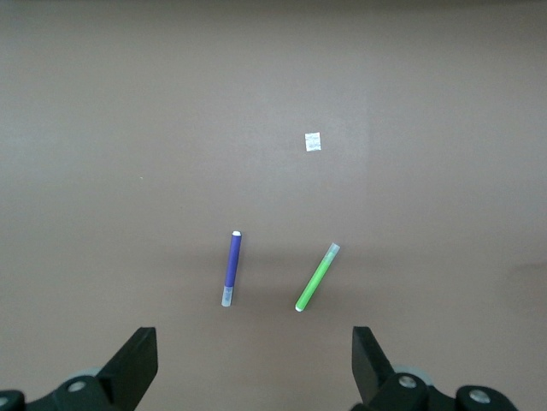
left/right shift for the green pen at column 316, row 278 (centimeters) = right: 8
left/right shift for the purple pen at column 236, row 235 (centimeters) = left: 6
